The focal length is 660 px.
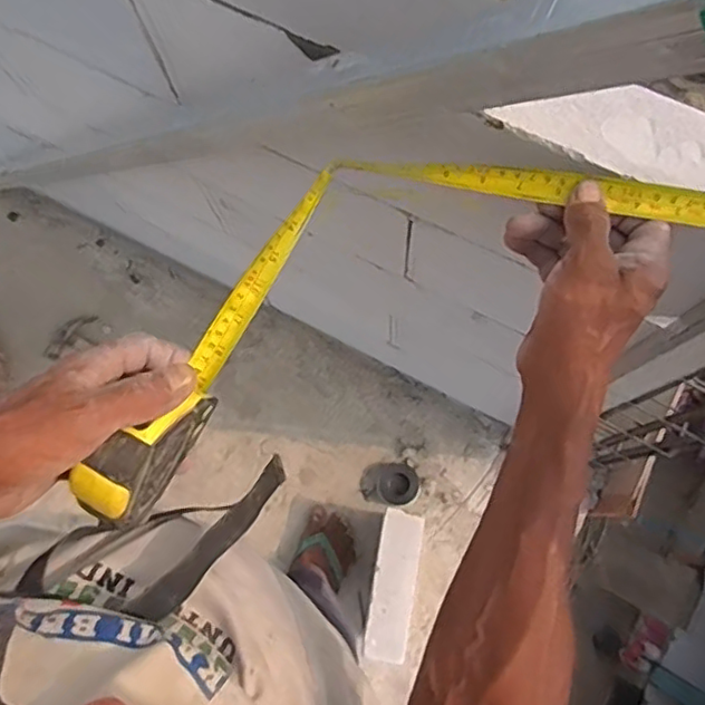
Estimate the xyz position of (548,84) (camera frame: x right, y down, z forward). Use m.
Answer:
(0.088, -0.121, 0.289)

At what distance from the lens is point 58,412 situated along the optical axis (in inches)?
14.30

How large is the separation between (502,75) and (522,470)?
0.741 feet

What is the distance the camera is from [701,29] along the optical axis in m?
0.225

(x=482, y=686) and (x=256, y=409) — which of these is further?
(x=256, y=409)

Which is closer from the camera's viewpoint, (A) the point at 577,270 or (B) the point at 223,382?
(A) the point at 577,270

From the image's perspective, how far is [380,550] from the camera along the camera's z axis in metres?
1.215

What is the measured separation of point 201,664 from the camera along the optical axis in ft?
1.187

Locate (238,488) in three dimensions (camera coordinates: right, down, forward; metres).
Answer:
(-0.247, 0.292, 1.450)

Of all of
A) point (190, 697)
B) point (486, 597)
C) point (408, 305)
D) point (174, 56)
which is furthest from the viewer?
point (408, 305)

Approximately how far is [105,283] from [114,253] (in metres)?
0.077

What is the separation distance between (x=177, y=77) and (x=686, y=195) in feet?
1.559

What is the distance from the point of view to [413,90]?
1.148 feet

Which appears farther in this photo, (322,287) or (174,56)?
(322,287)

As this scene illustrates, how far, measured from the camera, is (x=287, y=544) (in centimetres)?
139.8

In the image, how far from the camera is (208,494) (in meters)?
1.434

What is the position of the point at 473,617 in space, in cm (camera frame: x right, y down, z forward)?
(7.0, 15.2, 38.6)

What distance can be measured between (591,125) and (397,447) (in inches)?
42.44

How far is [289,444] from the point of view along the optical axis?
148.4 cm

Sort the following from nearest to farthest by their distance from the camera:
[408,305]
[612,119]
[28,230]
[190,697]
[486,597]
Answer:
1. [190,697]
2. [486,597]
3. [612,119]
4. [408,305]
5. [28,230]

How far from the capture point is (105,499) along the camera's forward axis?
15.38 inches

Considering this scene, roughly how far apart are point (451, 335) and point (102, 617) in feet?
3.790

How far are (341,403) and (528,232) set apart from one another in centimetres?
108.4
